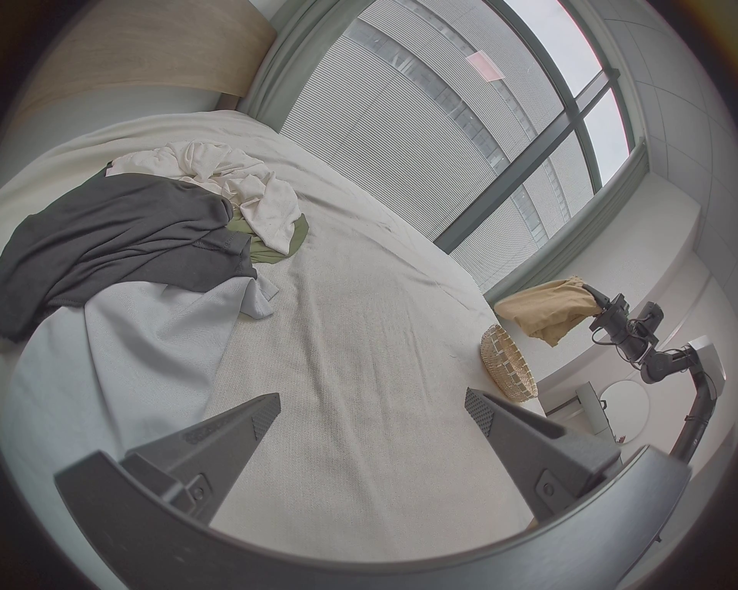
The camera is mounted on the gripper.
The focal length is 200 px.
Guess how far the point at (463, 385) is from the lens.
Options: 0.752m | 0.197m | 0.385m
0.385m
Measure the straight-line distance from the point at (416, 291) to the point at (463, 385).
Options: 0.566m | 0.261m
0.261m
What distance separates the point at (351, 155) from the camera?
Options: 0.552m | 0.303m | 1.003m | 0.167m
1.003m
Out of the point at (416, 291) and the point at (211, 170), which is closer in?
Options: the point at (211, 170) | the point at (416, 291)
the point at (211, 170)
